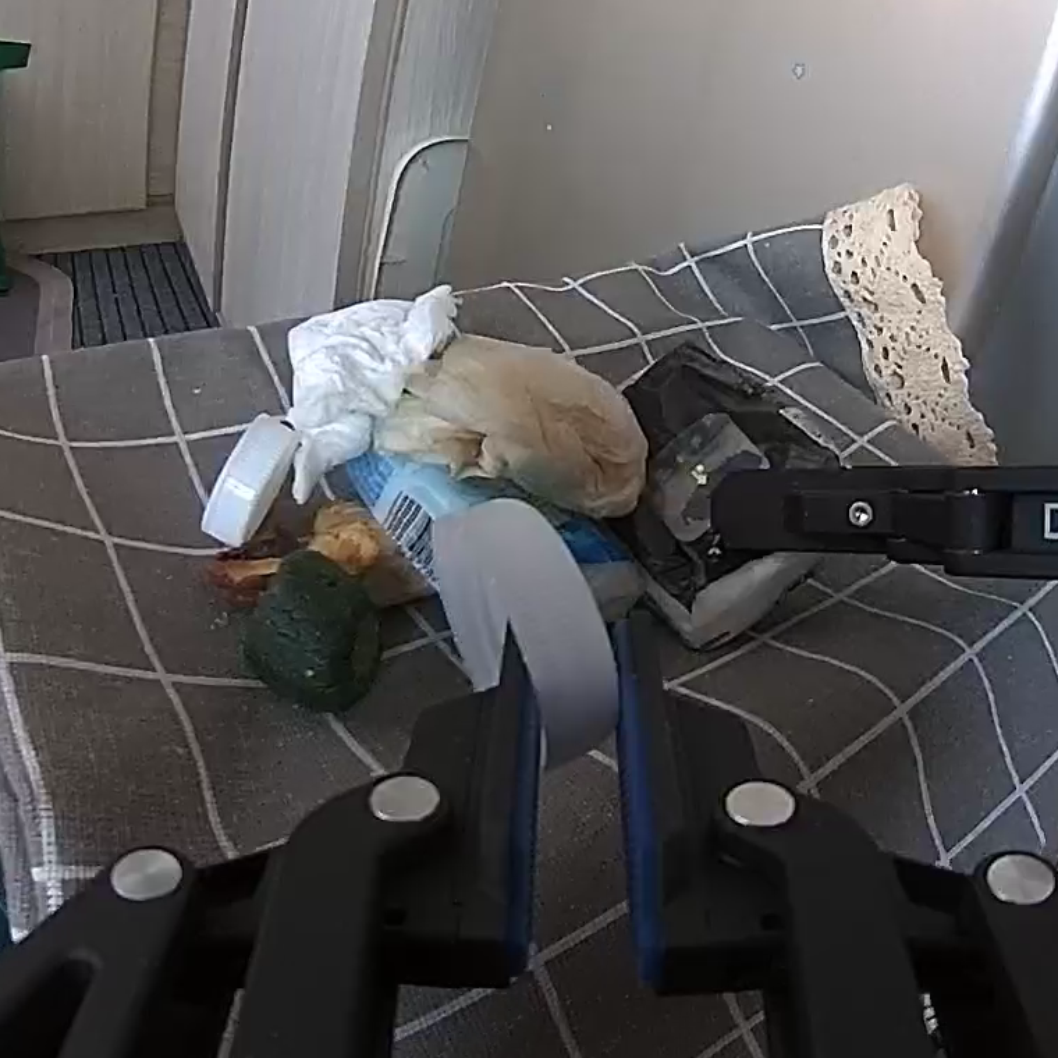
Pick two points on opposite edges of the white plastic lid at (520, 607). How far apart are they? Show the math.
True size ≈ 3.6 cm
Endpoints: (481, 502), (575, 756)
Size in pixels = √((575 − 481)² + (756 − 502)²) = 271 px
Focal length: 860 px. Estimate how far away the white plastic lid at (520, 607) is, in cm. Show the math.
Distance from the camera = focal length × true size ÷ size in pixels = 860 × 3.6 ÷ 271 = 11.4 cm
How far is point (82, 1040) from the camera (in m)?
0.043
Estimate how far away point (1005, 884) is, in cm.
6.3
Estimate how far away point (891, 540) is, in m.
0.160
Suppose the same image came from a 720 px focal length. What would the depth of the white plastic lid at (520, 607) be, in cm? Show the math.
Distance from the camera = focal length × true size ÷ size in pixels = 720 × 3.6 ÷ 271 = 9.6 cm
